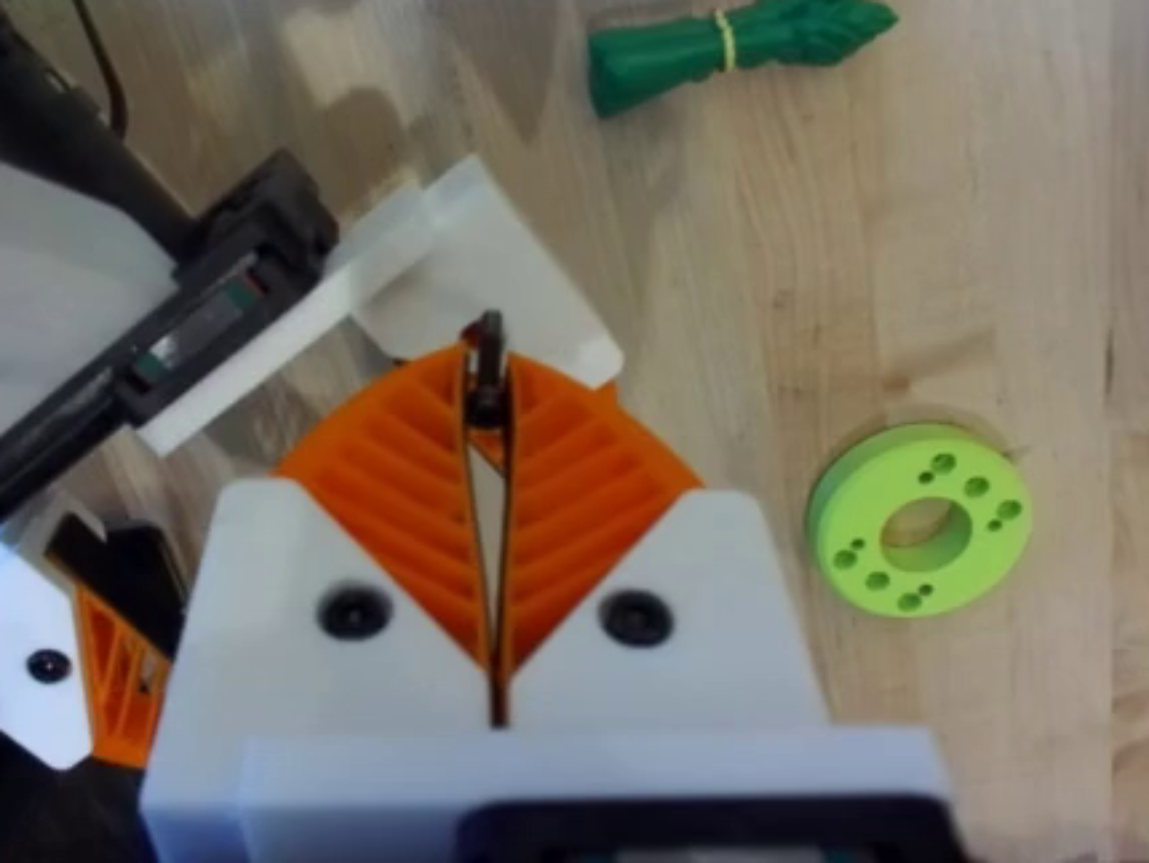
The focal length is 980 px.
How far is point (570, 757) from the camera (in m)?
0.098
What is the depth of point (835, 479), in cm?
41.4
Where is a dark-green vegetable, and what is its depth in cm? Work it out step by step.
Pixel: (738, 36)
Edge pixels: (589, 85), (876, 0)
Apparent span = sqrt((876 - 589)^2 + (85 - 0)^2) = 299 px
True span ≈ 9.8 cm
Depth = focal length * true span / apparent span = 980 * 9.8 / 299 = 32.1 cm
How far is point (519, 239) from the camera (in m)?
0.205
